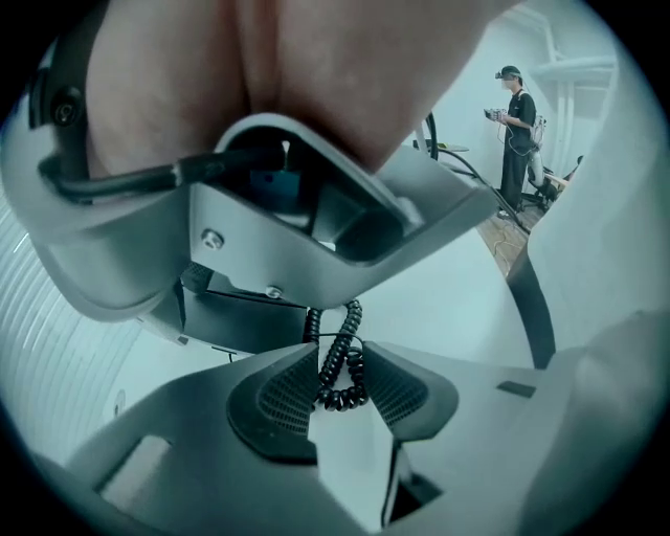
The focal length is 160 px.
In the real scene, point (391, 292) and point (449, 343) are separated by 9.0 cm, point to point.
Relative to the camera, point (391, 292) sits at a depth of 17.9 cm.
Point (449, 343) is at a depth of 14.2 cm.
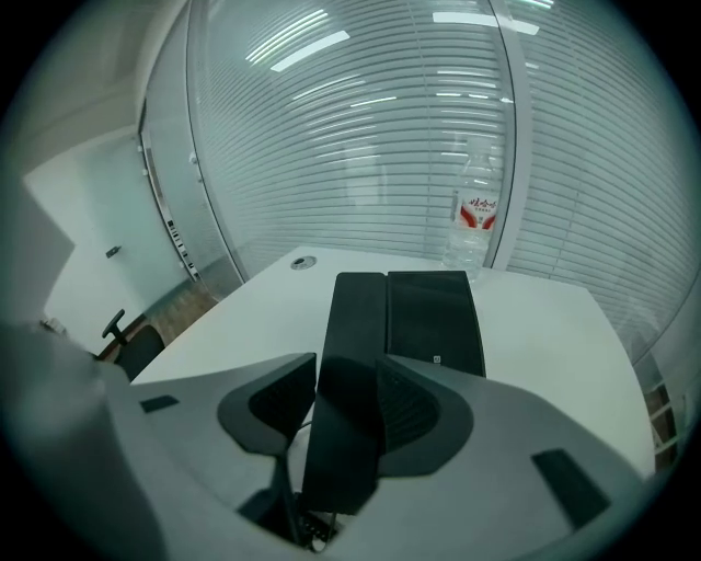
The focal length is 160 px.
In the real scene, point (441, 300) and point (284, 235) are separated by 55.5 cm, point to point.
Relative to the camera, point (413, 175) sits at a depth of 30.5 cm.
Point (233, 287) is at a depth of 102.8 cm.
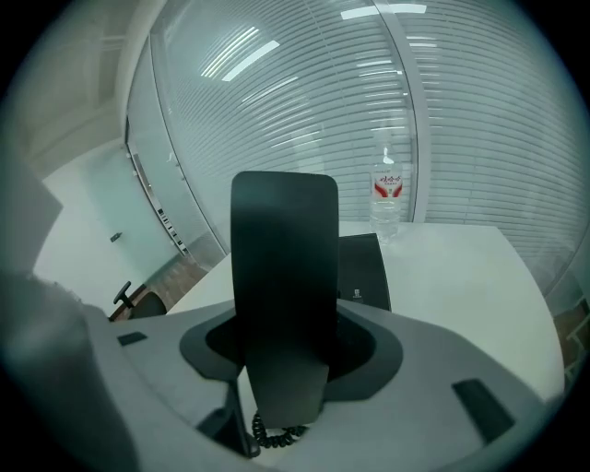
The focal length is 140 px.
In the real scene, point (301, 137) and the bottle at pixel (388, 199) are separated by 29.8 cm, point to point.
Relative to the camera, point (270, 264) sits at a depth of 6.8 cm.
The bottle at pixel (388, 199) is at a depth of 22.8 cm.
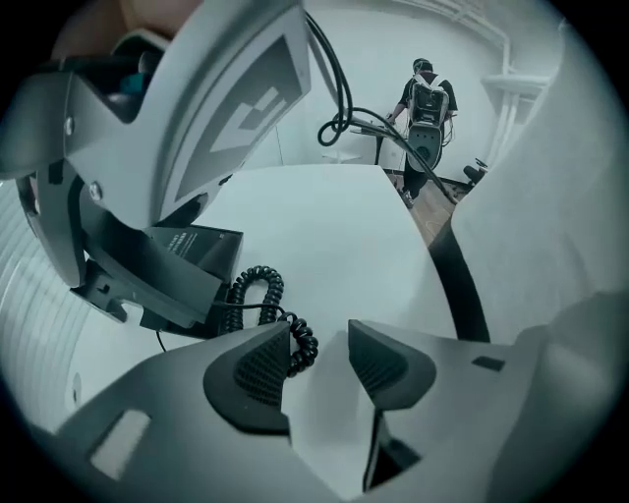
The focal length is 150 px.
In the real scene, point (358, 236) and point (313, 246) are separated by 6.0 cm, point to point.
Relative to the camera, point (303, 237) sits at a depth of 19.8 cm.
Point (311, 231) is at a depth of 20.3 cm.
